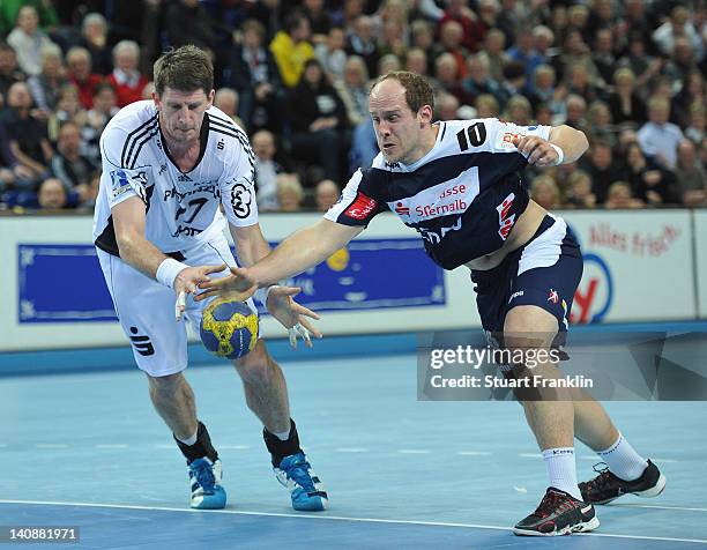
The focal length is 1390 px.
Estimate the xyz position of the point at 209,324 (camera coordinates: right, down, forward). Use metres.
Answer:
(-0.72, 0.25, 6.97)

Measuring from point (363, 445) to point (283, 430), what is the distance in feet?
7.12

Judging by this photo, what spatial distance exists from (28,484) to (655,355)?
927 centimetres

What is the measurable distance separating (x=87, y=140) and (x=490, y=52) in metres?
7.58

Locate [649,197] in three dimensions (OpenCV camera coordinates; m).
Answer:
(4.26, -1.12, 19.92)

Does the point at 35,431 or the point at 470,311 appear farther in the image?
the point at 470,311

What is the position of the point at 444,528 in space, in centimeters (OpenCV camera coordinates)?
(45, 126, 687)

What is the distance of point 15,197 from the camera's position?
15812mm

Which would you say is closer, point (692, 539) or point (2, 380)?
point (692, 539)

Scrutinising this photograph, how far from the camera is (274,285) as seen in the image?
757cm

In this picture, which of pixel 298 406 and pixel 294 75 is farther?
pixel 294 75

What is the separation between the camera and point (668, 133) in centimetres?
2125

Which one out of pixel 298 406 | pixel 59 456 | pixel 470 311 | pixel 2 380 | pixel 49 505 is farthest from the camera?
pixel 470 311

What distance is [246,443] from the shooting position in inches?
404

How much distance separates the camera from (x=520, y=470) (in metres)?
8.64

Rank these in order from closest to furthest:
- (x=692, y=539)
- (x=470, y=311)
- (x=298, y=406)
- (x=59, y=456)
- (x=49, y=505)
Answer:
(x=692, y=539) < (x=49, y=505) < (x=59, y=456) < (x=298, y=406) < (x=470, y=311)

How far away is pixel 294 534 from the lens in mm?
6852

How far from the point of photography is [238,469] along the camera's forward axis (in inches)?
357

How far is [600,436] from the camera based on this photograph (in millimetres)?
7414

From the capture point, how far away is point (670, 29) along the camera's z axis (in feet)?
80.0

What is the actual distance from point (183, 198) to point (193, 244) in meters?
0.34

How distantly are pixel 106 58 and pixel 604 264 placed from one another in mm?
7041

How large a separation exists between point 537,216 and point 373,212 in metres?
0.88
